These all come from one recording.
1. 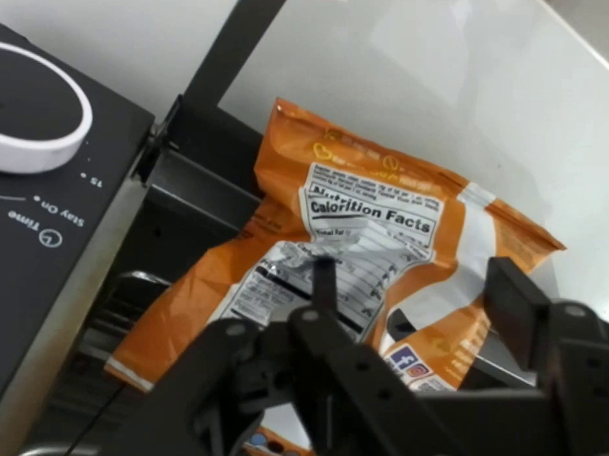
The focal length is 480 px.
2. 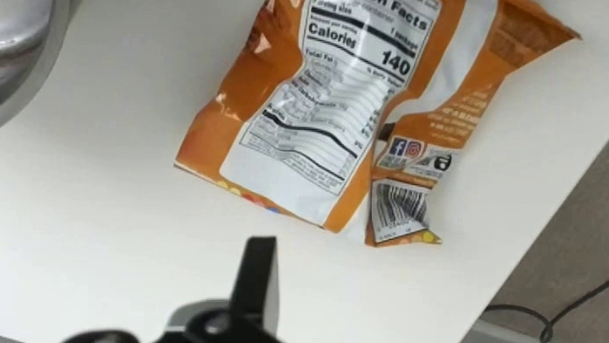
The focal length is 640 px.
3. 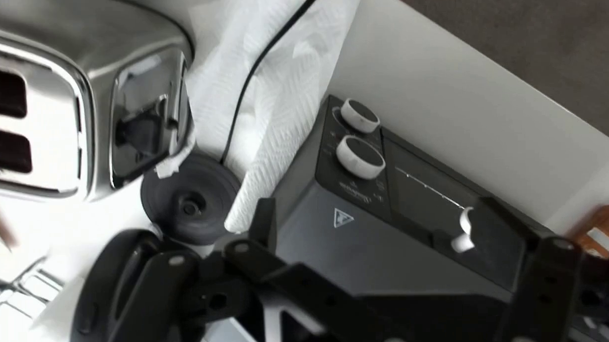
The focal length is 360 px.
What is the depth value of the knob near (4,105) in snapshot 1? 142 mm
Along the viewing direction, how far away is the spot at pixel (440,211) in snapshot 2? 337 mm
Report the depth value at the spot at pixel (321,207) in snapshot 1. 170 mm
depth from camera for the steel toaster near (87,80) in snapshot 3 266 mm
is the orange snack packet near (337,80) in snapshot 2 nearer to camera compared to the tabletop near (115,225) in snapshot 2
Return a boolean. True
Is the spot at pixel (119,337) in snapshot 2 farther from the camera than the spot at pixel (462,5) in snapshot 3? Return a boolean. False
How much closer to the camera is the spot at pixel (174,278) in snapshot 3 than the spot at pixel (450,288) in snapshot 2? 260 mm
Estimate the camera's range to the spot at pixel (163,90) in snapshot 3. 383 mm
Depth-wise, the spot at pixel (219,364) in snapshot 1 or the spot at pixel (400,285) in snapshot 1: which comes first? The spot at pixel (219,364) in snapshot 1
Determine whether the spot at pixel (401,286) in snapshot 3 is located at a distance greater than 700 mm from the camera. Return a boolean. False
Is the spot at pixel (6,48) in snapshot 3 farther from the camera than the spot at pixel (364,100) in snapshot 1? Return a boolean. True
